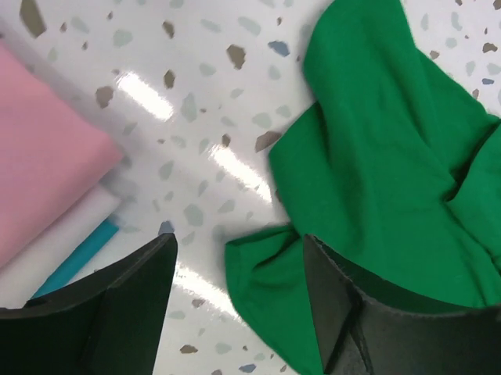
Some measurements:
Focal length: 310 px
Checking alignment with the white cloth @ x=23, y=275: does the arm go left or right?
left

